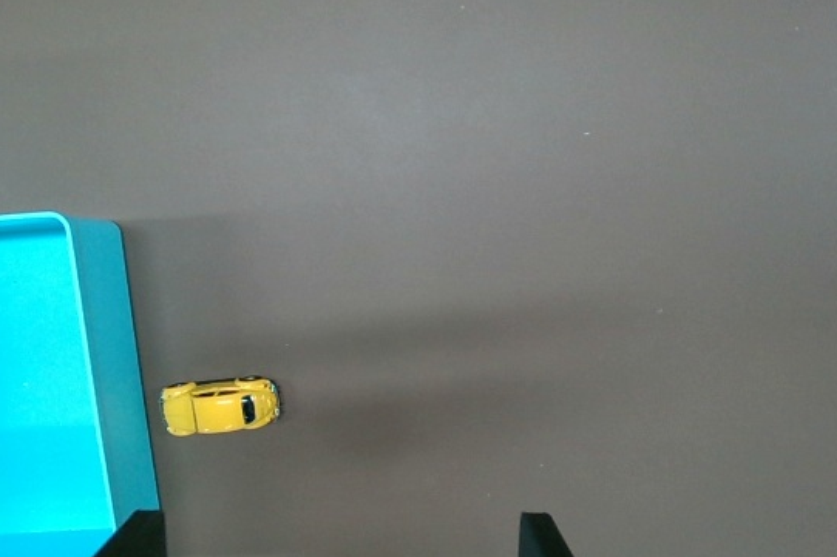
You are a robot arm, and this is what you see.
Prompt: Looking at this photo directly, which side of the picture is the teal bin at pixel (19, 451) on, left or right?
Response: left

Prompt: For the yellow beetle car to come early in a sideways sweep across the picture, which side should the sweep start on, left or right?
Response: left

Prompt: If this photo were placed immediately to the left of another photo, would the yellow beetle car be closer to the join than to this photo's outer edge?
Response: no

